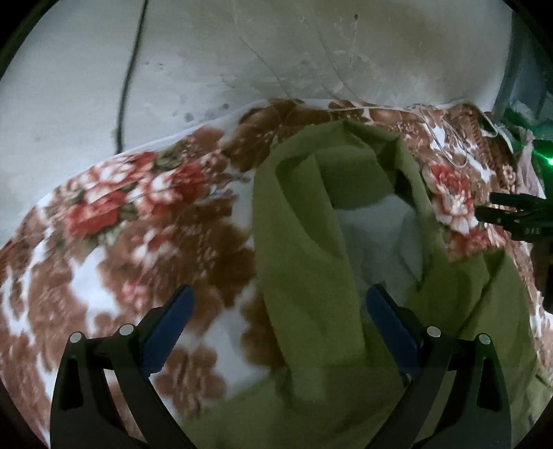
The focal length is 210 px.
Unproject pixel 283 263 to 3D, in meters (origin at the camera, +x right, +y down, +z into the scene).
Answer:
(0.003, 0.031, 0.188)

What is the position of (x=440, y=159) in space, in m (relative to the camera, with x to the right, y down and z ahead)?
(0.355, -0.153, 0.355)

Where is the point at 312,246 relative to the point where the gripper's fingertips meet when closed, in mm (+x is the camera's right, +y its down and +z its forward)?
(28, -19, 51)

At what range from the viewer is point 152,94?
0.243 m

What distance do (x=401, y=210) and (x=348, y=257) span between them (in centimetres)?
9.0

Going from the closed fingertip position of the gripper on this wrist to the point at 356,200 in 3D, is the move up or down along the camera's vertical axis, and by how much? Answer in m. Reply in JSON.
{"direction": "up", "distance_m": 0.065}

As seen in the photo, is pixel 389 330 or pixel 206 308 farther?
pixel 206 308

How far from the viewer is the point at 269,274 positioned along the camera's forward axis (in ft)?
0.644

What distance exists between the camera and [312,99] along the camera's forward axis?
0.337 metres

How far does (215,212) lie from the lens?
0.275 m

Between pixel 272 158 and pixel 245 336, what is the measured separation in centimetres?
19.5

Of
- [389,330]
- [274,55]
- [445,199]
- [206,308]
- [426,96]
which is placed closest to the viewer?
[389,330]

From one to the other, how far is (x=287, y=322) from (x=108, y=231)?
0.877 ft

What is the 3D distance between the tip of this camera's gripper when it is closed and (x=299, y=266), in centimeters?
5.4

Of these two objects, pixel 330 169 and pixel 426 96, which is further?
pixel 426 96

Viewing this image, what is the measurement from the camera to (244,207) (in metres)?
0.279

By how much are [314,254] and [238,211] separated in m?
0.135

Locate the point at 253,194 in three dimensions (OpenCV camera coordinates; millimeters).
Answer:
(-29, -37, 232)

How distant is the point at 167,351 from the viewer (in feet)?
0.236

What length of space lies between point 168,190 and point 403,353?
1.061 feet

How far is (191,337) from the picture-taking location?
19.6 centimetres

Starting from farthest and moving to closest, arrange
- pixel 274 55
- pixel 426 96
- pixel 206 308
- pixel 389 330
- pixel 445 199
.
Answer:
pixel 426 96 > pixel 445 199 > pixel 274 55 > pixel 206 308 > pixel 389 330

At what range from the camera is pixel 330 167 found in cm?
21.8

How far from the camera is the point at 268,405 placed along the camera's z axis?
147 millimetres

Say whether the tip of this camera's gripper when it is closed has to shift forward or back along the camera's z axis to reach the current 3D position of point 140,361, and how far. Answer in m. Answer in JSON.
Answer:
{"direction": "back", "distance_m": 0.078}

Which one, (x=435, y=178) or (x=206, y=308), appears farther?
(x=435, y=178)

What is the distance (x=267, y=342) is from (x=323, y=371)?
0.070 m
